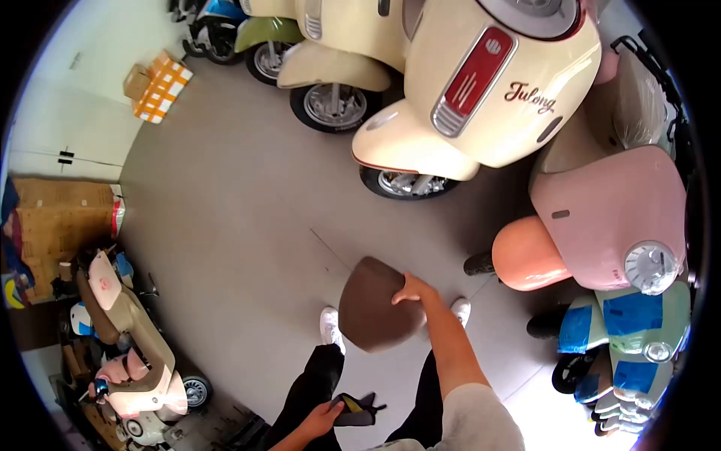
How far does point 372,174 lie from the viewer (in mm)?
809

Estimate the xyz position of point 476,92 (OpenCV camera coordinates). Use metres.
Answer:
(0.221, -0.239, 0.312)

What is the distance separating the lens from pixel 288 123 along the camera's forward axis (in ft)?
3.808

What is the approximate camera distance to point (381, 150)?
0.618 m

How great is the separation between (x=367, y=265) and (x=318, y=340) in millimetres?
686

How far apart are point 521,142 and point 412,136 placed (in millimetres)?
285

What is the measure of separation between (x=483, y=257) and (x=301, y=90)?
947mm

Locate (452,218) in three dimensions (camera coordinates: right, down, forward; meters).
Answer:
(0.448, -0.043, 0.955)

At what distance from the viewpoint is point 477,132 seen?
17.00 inches

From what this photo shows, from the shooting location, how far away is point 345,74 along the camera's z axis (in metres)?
0.653

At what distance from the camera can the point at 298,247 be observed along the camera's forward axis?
3.757ft

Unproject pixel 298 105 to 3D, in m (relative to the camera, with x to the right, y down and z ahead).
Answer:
(-0.227, -0.530, 0.879)

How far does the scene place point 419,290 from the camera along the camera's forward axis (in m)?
0.611

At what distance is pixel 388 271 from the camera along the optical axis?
0.732 m

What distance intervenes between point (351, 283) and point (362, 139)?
466 mm

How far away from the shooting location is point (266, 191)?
46.15 inches
